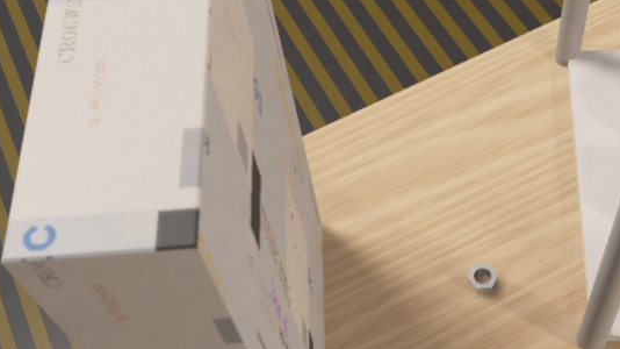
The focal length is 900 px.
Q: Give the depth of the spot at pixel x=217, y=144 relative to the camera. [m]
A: 0.266 m
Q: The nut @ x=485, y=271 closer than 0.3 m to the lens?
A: No
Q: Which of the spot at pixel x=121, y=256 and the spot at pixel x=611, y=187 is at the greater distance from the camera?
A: The spot at pixel x=611, y=187
